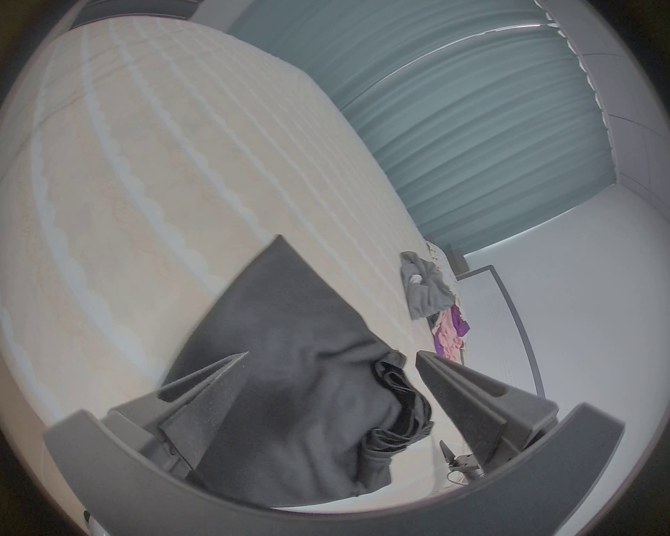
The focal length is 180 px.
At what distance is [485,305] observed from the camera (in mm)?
1060

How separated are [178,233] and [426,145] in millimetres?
1617

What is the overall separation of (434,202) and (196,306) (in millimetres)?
1731

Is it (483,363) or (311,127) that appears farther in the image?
(483,363)

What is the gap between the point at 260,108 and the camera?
0.881ft

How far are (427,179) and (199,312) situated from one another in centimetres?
166.6

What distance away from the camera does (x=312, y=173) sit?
1.049 feet

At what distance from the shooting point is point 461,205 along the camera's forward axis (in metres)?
1.34

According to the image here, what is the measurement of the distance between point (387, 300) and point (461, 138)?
151.0 cm

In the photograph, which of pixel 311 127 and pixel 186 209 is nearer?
pixel 186 209

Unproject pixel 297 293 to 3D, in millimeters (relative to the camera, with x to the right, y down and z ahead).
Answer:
(-38, 26, 184)

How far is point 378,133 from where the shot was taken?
46.61 inches

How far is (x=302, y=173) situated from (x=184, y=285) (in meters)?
0.26

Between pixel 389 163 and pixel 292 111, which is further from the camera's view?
pixel 389 163

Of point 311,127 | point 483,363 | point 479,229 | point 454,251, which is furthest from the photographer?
point 454,251

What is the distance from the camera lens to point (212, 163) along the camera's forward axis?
0.16 metres

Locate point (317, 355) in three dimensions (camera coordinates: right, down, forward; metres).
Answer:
(-0.017, 0.088, 0.171)

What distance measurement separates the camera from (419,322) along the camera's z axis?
1.651ft

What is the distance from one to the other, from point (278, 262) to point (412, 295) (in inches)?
15.10

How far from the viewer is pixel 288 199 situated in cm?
24.2

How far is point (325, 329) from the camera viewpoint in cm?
19.3

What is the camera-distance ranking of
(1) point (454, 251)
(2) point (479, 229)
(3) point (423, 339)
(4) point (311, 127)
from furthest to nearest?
(1) point (454, 251), (2) point (479, 229), (3) point (423, 339), (4) point (311, 127)

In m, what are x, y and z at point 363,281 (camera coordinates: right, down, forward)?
(0.052, 0.024, 0.320)
